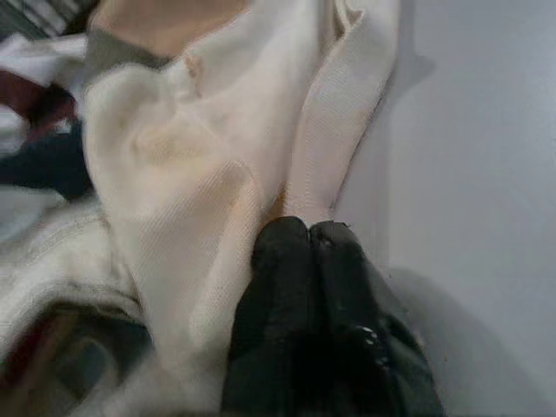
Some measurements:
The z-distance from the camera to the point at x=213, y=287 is 8.2 cm.
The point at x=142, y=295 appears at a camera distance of 8.4 cm.
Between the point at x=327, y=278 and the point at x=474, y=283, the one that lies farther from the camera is the point at x=474, y=283.
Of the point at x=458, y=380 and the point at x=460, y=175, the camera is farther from the point at x=460, y=175.
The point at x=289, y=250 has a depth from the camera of 7.5 cm.
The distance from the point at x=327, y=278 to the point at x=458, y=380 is 4.8 cm.
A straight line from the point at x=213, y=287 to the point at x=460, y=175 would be 8.5 cm long.
